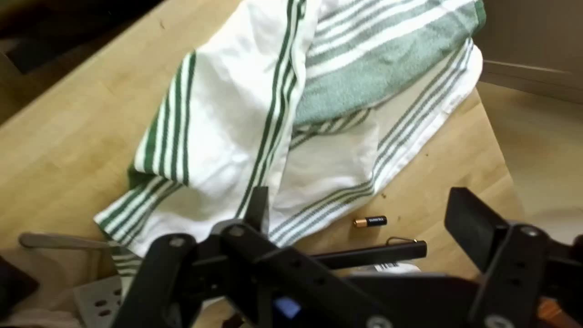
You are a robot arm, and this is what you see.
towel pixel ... column 227, row 105
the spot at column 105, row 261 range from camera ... 16.6 inches.
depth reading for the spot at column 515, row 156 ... 32.3 inches.
